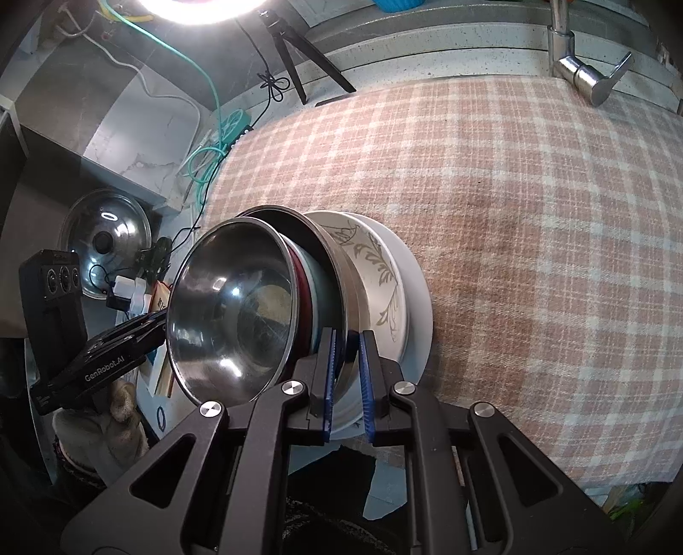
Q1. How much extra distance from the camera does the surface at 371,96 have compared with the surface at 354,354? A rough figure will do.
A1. About 18 centimetres further away.

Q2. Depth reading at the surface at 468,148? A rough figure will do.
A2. The camera is 21 centimetres from the surface at 468,148.

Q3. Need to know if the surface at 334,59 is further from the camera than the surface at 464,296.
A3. yes

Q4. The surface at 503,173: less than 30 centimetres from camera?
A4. yes

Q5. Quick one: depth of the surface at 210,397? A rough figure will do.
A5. The camera is 13 centimetres from the surface at 210,397.

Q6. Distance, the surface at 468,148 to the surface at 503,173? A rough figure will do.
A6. approx 4 centimetres

